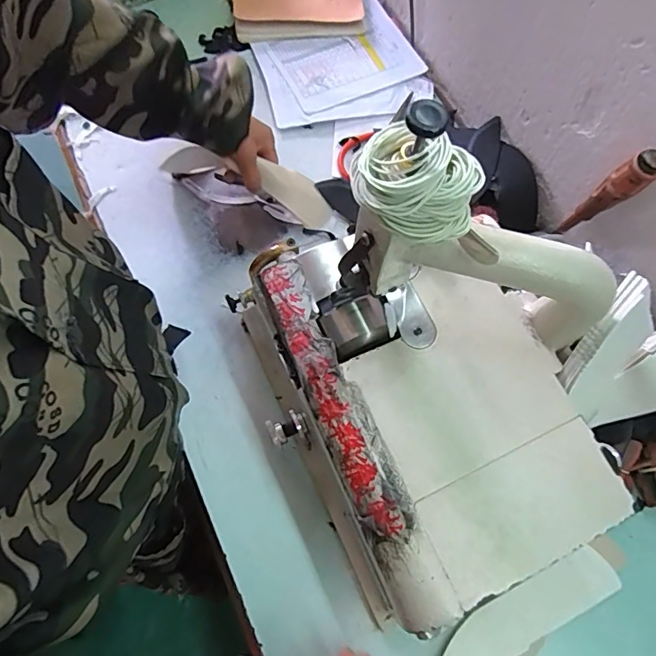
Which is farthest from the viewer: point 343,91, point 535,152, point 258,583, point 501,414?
point 343,91

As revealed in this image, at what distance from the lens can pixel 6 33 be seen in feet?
1.153

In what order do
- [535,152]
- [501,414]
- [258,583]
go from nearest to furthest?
1. [501,414]
2. [258,583]
3. [535,152]

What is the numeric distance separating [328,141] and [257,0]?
0.287 meters

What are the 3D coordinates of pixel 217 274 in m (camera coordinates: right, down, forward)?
(-0.141, -0.068, 0.622)

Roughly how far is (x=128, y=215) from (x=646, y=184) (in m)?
0.602

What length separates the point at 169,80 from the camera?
1.606 ft

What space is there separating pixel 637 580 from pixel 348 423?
37.8 cm

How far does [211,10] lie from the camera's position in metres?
0.813

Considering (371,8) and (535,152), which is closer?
(535,152)

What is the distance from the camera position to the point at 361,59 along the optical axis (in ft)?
2.439

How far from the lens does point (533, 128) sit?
0.606 meters

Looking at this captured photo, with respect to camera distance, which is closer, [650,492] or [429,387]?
[429,387]

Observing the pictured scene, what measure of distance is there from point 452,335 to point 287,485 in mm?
249

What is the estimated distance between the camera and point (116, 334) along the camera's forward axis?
0.378m

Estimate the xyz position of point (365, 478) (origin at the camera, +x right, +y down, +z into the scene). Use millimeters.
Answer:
(32, 128, 413)

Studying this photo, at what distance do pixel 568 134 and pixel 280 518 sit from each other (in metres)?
0.546

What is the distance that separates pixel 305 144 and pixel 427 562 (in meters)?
0.566

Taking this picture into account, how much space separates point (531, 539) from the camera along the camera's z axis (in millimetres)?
400

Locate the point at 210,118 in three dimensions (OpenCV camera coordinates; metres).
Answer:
(-0.129, -0.231, 0.532)

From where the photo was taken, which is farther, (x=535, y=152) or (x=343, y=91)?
(x=343, y=91)

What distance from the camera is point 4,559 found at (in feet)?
0.921

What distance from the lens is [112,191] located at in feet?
2.119
